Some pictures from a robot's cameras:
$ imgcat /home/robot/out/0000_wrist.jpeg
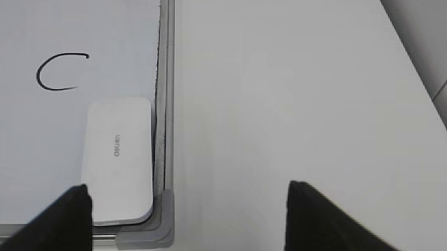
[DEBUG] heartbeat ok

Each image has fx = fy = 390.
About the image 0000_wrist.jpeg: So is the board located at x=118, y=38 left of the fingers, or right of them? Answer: Left
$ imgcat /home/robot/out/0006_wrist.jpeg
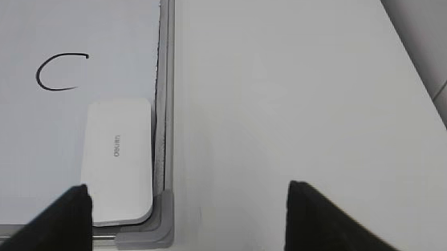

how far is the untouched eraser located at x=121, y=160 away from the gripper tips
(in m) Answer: 0.240 metres
